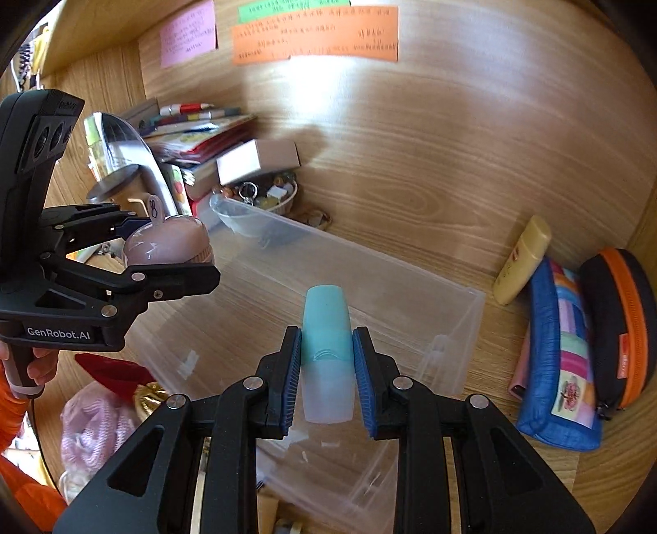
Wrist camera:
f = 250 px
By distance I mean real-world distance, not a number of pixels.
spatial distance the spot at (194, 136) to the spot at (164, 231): 18.1 centimetres
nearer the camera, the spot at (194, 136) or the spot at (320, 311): the spot at (320, 311)
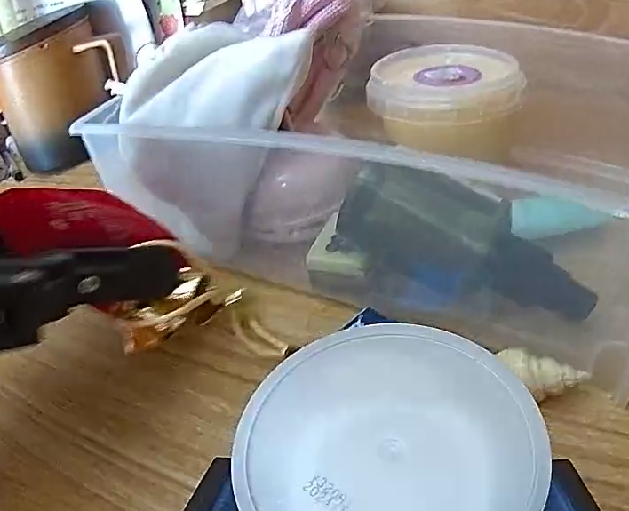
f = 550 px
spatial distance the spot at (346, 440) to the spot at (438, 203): 7.9 centimetres
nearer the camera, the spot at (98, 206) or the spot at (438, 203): the spot at (438, 203)
